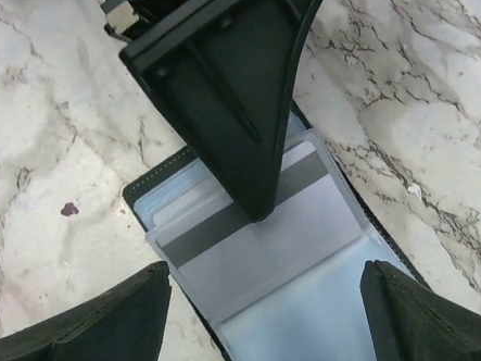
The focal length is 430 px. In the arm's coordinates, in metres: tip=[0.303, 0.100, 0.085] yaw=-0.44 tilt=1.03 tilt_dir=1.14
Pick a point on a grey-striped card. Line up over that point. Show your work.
Grey-striped card: pixel (201, 238)
Going straight down, the gripper lands at: (278, 277)
Offset right in the image ≈ -0.039 m
Offset up in the image ≈ 0.019 m
Image right, in the arm's axes = (cos(yaw), sin(yaw)) = (cos(-0.44), sin(-0.44)) = (0.905, -0.426)
Image up, in the arm's axes = (-sin(yaw), cos(yaw)) = (0.426, 0.905)
Move = offset right × image right + offset up × image up = -0.039 × (0.905, -0.426) + 0.019 × (0.426, 0.905) = (-0.027, 0.034) m
Target = tip + move = (0.303, 0.100) + (-0.027, 0.034) = (0.276, 0.134) m
Length of the move = √((-0.027)² + 0.034²) = 0.043 m
Already lined up (within 0.02 m)? 0.043 ≥ 0.02, so no
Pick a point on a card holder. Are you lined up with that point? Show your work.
Card holder: pixel (304, 356)
Going straight down, the gripper lands at: (278, 277)
Offset right in the image ≈ 0.012 m
Offset up in the image ≈ -0.040 m
Image right, in the arm's axes = (cos(yaw), sin(yaw)) = (cos(-0.44), sin(-0.44)) = (0.905, -0.426)
Image up, in the arm's axes = (-sin(yaw), cos(yaw)) = (0.426, 0.905)
Move = offset right × image right + offset up × image up = 0.012 × (0.905, -0.426) + (-0.040) × (0.426, 0.905) = (-0.006, -0.041) m
Target = tip + move = (0.303, 0.100) + (-0.006, -0.041) = (0.297, 0.059) m
Length of the move = √((-0.006)² + (-0.041)²) = 0.041 m
Lined up (within 0.02 m)? 0.041 ≥ 0.02, so no
